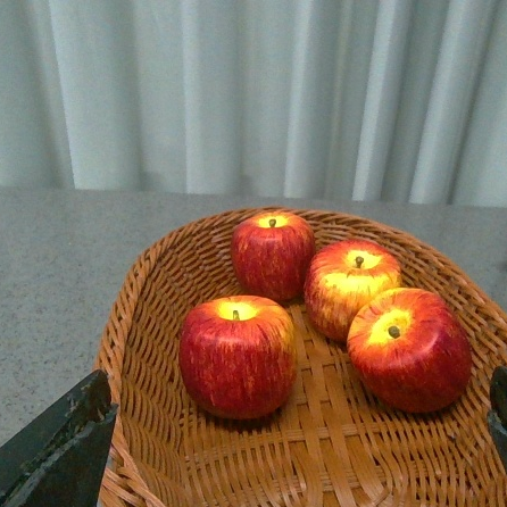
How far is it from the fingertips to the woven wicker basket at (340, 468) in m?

Looks like 0.170 meters.

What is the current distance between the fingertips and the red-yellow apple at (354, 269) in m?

0.221 meters from the fingertips.

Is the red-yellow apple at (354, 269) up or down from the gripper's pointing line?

You'd move down.

